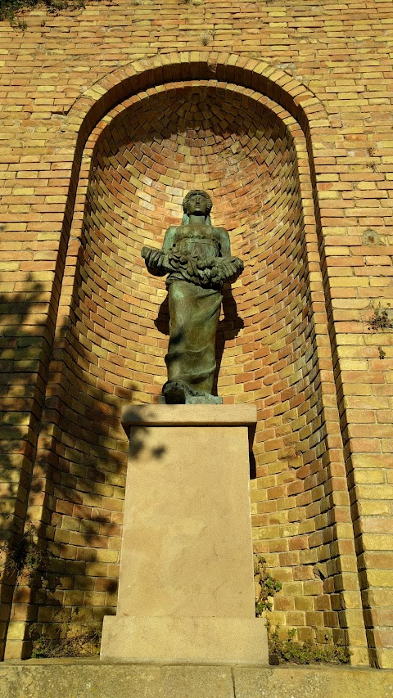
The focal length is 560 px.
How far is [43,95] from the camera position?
18.9 feet

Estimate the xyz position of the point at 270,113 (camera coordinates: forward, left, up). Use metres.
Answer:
(6.08, -0.80, 2.54)

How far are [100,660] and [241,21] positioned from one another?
20.9 feet

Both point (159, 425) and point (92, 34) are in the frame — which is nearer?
point (159, 425)

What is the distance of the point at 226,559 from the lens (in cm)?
332

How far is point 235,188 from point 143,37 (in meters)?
1.93

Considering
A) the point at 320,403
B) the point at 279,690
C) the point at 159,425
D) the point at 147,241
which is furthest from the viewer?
the point at 147,241

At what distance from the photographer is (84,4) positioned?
6480mm

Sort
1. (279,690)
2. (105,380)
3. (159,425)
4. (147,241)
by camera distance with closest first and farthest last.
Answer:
(279,690) < (159,425) < (105,380) < (147,241)

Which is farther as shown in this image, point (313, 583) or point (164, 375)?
point (164, 375)

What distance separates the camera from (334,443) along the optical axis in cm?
422

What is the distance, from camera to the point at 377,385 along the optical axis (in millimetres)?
4195

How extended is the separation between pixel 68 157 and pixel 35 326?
73.5 inches

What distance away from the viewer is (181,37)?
627 cm

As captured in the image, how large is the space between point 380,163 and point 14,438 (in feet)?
13.1

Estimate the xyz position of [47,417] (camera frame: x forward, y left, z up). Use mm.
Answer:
(4379, 1154, -534)

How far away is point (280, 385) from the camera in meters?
5.27

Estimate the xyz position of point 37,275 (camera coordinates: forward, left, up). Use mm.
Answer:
(4730, 1336, 618)

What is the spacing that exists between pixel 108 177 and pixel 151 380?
7.63ft

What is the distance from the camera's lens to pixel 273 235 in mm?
6055

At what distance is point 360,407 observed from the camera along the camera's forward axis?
4.11 metres

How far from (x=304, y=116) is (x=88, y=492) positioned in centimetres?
414
